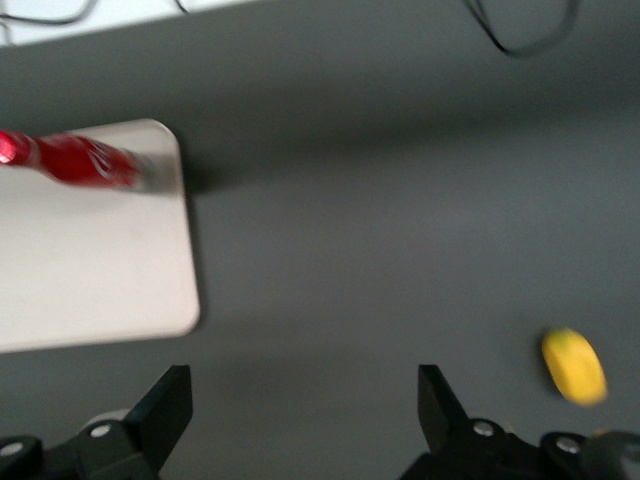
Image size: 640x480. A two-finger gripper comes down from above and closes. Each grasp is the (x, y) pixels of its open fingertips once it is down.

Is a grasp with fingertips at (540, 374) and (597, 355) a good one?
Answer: Yes

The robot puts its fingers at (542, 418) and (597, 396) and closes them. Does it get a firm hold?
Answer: No

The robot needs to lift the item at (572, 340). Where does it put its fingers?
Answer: [[531, 370], [606, 358]]

